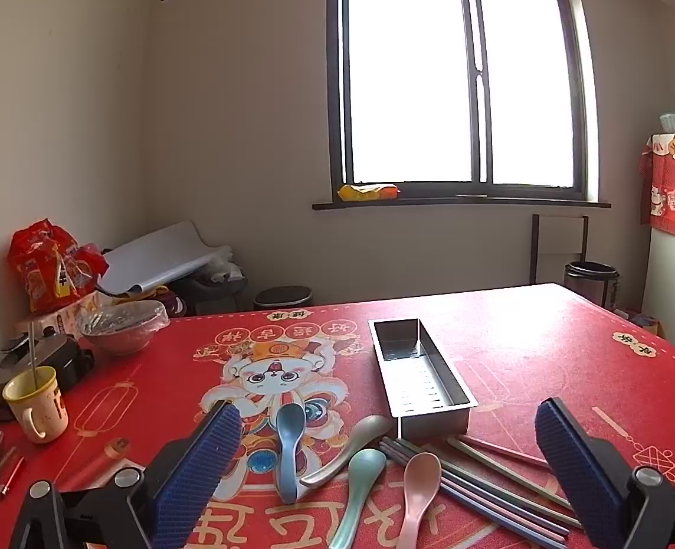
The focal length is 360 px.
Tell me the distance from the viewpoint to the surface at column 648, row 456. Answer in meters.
0.250
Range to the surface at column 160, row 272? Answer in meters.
1.163
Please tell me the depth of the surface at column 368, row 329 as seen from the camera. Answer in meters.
0.704
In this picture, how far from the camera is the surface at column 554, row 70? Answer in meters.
1.538
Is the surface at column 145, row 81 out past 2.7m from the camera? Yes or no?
No
